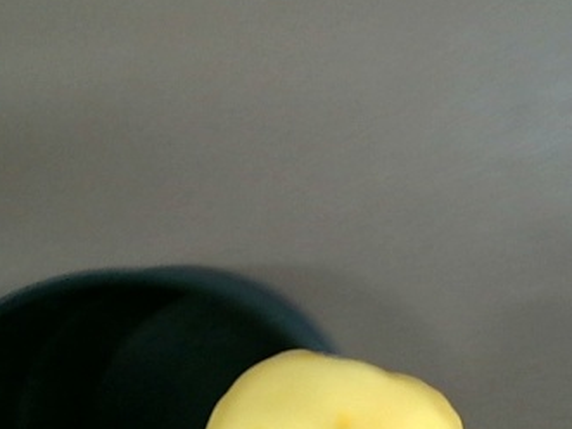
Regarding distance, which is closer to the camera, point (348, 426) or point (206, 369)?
point (348, 426)

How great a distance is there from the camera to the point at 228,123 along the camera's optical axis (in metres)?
0.306

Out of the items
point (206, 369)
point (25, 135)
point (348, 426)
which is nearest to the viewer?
point (348, 426)

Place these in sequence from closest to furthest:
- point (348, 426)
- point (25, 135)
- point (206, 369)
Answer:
1. point (348, 426)
2. point (206, 369)
3. point (25, 135)

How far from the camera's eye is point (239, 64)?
30.6 cm

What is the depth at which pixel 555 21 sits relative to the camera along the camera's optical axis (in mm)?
294

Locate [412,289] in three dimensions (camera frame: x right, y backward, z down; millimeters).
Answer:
(57, -298, 34)

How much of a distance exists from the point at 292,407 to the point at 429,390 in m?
0.029

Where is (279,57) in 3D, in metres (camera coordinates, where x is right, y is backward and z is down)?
(-0.002, -0.304, -0.068)

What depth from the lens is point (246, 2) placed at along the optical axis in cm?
30.6

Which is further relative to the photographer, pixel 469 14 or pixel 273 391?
pixel 469 14

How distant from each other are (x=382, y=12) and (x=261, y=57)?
0.186 ft

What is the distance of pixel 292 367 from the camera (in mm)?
129

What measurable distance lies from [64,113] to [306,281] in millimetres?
128

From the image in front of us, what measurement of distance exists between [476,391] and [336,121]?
5.45 inches

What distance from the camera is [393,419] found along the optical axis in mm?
118

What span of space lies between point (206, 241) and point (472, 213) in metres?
0.120

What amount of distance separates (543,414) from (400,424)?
0.680 ft

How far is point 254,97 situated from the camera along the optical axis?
30.5 centimetres

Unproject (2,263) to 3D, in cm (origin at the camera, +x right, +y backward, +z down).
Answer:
(-12.4, -31.4, 2.3)

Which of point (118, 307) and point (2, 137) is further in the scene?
point (2, 137)

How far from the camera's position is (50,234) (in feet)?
1.024

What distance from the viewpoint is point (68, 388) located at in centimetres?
29.3
